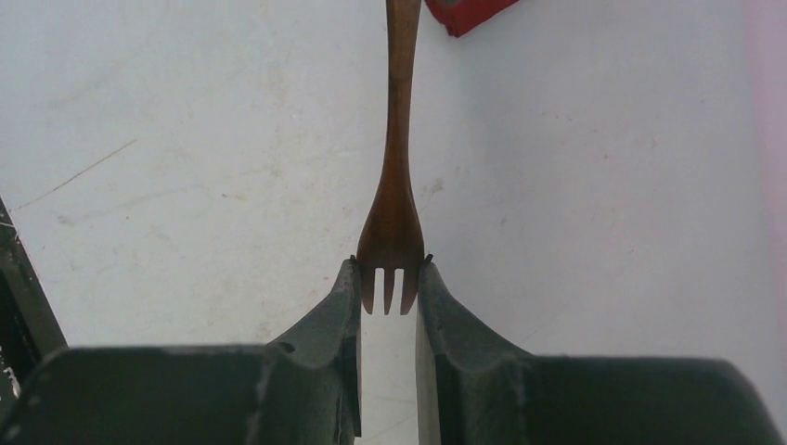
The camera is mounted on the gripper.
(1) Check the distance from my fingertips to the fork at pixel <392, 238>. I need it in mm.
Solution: roughly 20 mm
